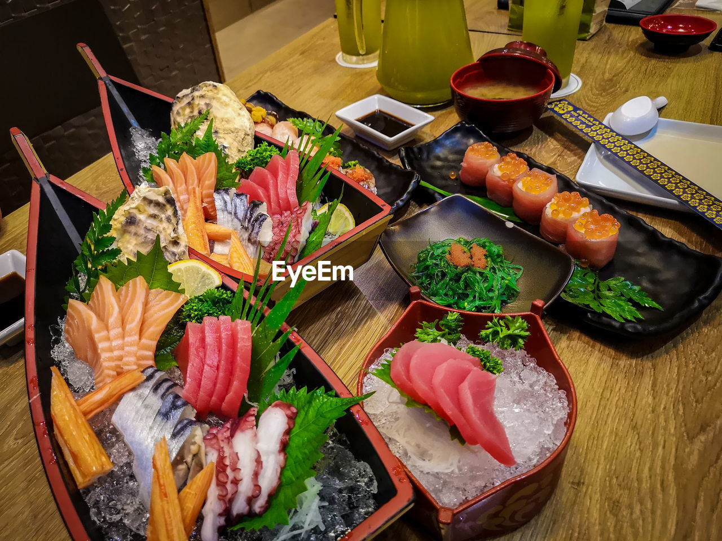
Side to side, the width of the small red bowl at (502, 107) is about 0.11 metres.
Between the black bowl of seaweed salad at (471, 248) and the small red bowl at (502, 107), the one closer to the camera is the black bowl of seaweed salad.
